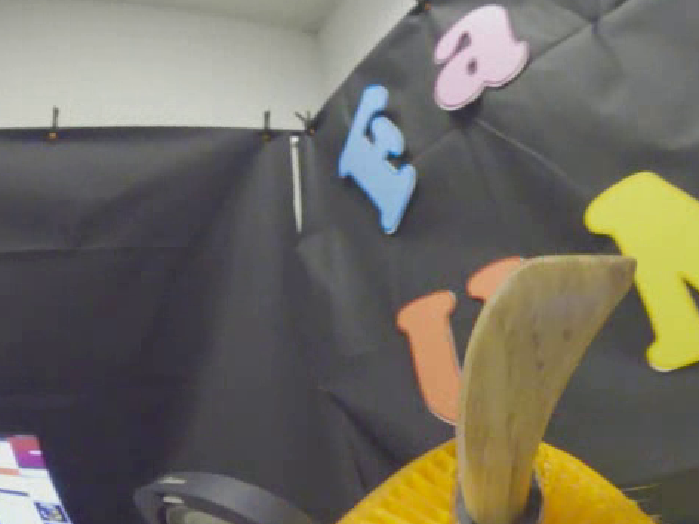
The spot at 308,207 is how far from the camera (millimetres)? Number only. 1390
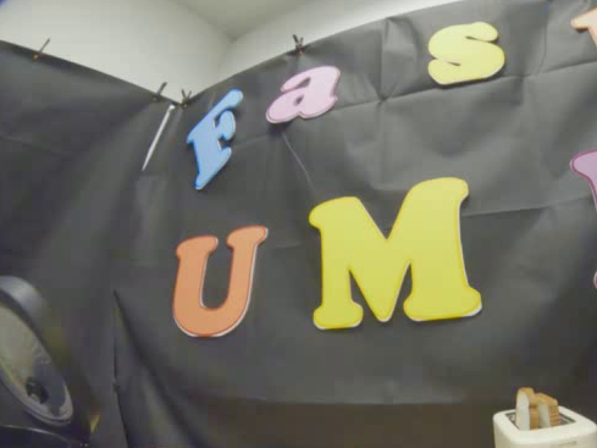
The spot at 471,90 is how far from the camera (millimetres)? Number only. 831
